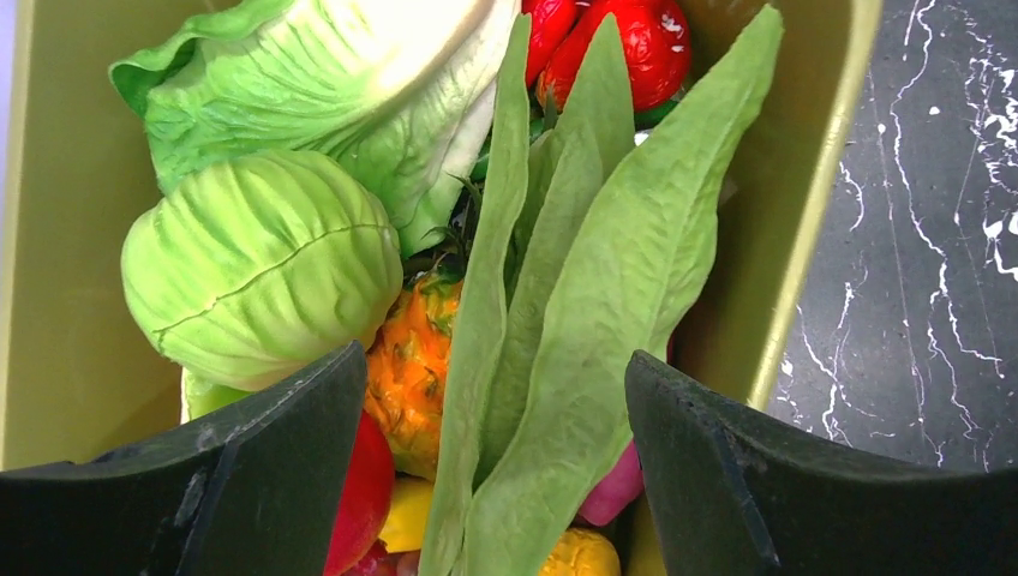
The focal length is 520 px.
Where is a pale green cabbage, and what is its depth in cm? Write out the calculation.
Position in the image: (258, 264)
Opposite edges: (135, 320), (387, 217)
Apparent span = √((387 - 135)² + (320 - 217)²) = 272 px
True span ≈ 9.1 cm
Distance = focal length × true span / apparent span = 520 × 9.1 / 272 = 17.4 cm
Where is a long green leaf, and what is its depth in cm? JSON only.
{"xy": [576, 300], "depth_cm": 15.6}
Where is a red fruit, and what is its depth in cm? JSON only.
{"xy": [650, 42], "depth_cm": 21.2}
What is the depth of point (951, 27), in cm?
27.5
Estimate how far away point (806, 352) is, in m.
0.31
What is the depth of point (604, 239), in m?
0.15
